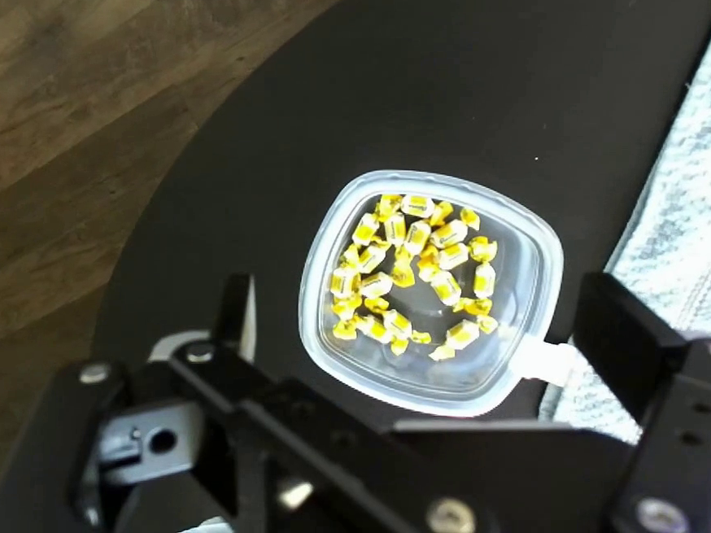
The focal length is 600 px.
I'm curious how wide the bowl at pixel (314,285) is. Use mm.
For the bowl at pixel (314,285), the width is 180 mm.
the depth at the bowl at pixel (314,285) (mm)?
Along the camera's viewing axis, the bowl at pixel (314,285) is 437 mm out.
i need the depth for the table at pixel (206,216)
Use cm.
The depth of the table at pixel (206,216) is 50.1 cm.
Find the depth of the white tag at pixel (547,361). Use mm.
The z-distance from the camera to the white tag at pixel (547,361) is 469 mm.
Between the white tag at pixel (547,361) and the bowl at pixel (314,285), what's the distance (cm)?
Going straight from the white tag at pixel (547,361) to the bowl at pixel (314,285) covers 19.6 cm.
